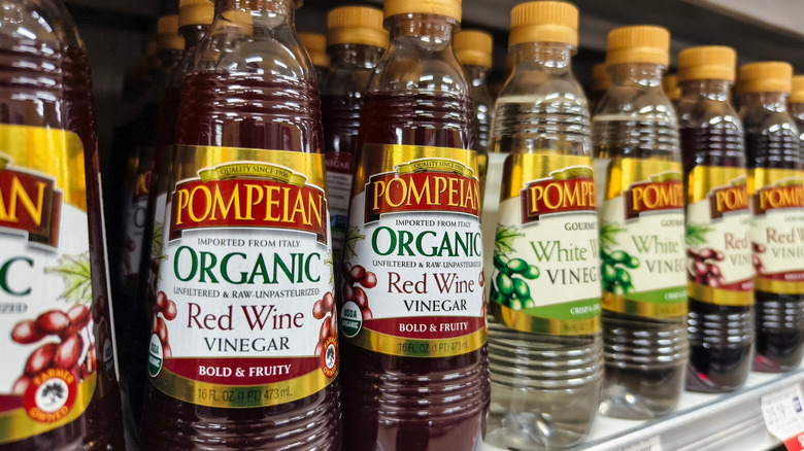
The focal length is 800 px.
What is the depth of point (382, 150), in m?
0.366
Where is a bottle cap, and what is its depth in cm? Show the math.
Pixel: (356, 27)
Edges: (327, 24), (387, 32)
Span in the image = sqrt((387 - 327)^2 + (32 - 24)^2) = 61 px
Real span: about 3.2 cm
Depth = focal length * real span / span in the image = 800 * 3.2 / 61 = 42.0 cm
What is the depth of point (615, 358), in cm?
48.0
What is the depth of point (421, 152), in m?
0.362
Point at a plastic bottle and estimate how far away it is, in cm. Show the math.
Pixel: (641, 230)
Edges: (635, 26), (644, 415)
Span in the image = sqrt((644 - 635)^2 + (415 - 26)^2) = 389 px
Real span: about 23.3 cm
Depth = focal length * real span / span in the image = 800 * 23.3 / 389 = 47.9 cm
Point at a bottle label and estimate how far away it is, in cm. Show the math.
Pixel: (245, 280)
Edges: (239, 406), (249, 150)
Span in the image = sqrt((249 - 239)^2 + (406 - 150)^2) = 256 px
Real span: about 10.3 cm
Depth = focal length * real span / span in the image = 800 * 10.3 / 256 = 32.2 cm
